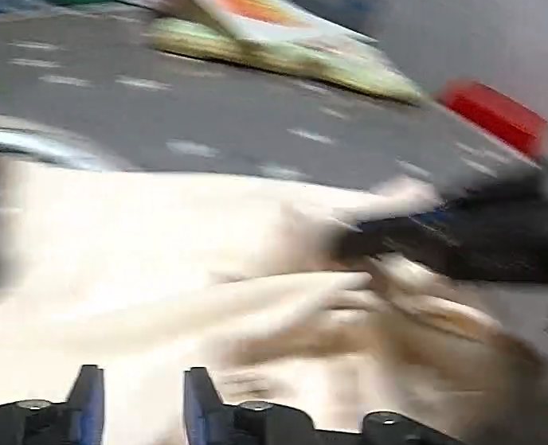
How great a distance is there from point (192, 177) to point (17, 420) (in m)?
0.29

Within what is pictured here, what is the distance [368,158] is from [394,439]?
1.386 feet

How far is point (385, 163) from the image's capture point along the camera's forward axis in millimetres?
501

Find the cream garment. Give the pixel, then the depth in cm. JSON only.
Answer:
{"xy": [141, 283], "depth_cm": 28.9}

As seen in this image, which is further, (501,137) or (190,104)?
(501,137)

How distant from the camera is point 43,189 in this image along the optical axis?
12.15 inches

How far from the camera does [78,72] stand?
49.3cm

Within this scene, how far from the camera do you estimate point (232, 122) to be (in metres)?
0.49

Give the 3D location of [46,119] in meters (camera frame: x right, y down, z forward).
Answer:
(-0.166, -0.078, 0.410)

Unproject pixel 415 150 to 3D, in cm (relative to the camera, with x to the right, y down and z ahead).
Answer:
(13.5, -6.6, 54.7)

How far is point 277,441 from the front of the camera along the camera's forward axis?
9.1 cm

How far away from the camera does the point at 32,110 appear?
1.367ft

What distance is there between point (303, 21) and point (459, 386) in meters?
0.59

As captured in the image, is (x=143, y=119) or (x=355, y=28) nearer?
(x=143, y=119)

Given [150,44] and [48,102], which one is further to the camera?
[150,44]

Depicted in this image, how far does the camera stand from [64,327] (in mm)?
244

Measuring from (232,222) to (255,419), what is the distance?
0.25 meters

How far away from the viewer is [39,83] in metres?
0.46
